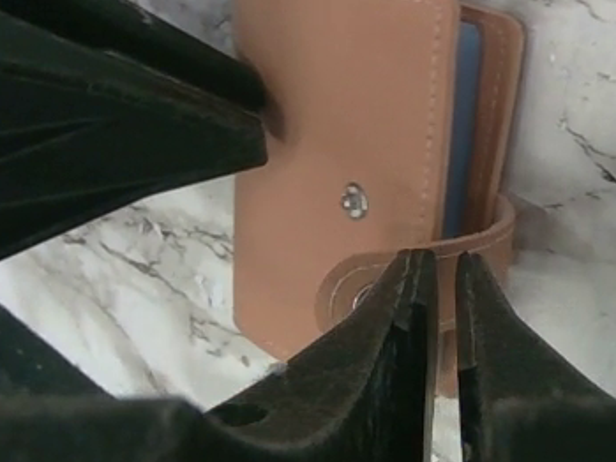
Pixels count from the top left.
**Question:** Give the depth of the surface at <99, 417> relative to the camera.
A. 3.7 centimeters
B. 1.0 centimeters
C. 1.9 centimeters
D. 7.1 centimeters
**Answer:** A.

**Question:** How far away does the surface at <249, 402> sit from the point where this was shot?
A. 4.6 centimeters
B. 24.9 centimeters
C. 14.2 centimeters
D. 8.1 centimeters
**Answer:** D.

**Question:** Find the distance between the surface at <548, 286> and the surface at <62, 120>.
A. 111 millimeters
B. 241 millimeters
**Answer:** A.

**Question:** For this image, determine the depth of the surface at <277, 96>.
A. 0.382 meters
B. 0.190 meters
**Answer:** B.

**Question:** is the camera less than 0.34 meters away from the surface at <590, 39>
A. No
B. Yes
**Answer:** B.

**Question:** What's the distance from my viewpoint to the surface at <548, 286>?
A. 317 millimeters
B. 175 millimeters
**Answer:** B.

